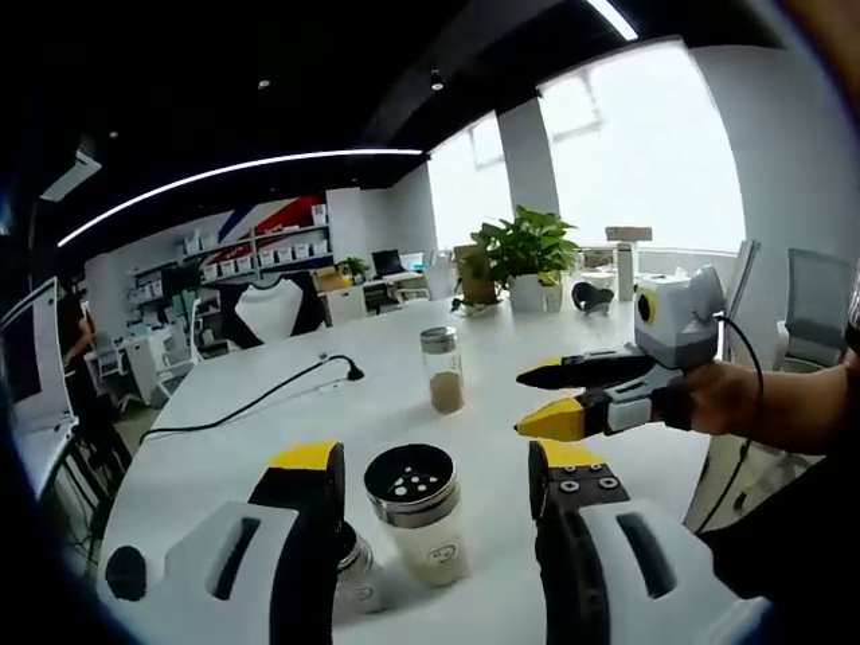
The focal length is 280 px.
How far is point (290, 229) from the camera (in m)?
4.355
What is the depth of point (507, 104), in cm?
237.2
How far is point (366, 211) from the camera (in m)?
5.068
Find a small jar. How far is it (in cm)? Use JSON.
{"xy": [444, 368], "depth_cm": 40.1}
